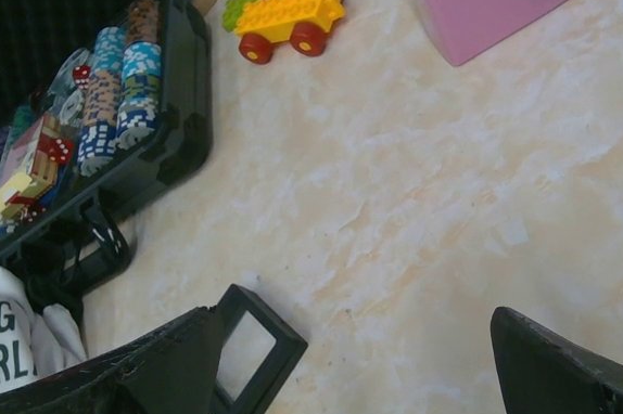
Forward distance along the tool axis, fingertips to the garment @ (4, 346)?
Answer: 9.8 centimeters
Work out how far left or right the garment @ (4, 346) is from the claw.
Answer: 27.8 centimeters to the left
